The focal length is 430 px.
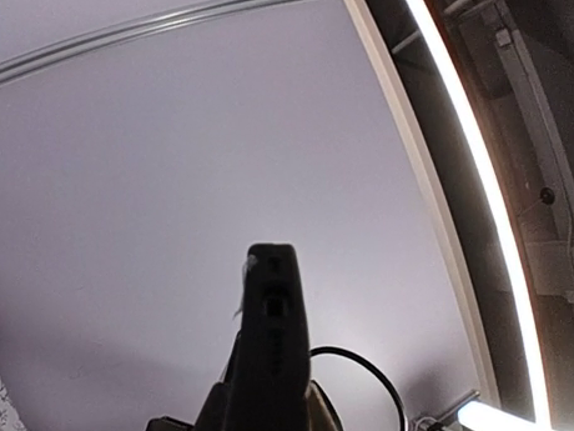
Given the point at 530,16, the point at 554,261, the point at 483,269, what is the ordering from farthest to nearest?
1. the point at 483,269
2. the point at 554,261
3. the point at 530,16

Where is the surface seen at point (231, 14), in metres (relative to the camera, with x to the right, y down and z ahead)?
(-0.112, -0.416, 0.810)

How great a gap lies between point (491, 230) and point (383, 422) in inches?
83.11

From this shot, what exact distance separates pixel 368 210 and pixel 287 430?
32.82 inches

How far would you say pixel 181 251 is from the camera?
29.50 inches

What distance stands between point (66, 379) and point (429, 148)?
2660 mm

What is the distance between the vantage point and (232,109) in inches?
31.40

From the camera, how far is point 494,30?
2.105 meters

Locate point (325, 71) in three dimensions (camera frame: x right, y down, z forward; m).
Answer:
(0.083, -0.303, 0.868)

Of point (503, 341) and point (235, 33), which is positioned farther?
point (503, 341)

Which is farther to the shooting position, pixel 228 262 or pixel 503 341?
pixel 503 341

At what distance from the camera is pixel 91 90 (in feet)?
2.333

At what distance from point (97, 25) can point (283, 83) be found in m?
0.386

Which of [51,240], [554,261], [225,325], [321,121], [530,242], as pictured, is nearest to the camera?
[51,240]

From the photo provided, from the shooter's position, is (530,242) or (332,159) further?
(530,242)

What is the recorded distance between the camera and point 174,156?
0.755 meters

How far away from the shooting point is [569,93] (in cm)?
206.4

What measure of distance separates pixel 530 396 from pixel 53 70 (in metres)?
2.799

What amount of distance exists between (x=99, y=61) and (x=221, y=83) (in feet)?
0.801

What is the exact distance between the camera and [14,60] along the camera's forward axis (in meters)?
0.639

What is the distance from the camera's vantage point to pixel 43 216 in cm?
66.8

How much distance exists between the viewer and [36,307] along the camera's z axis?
65.1 cm

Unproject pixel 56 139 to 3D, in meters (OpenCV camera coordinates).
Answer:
(-0.416, -0.133, 0.685)
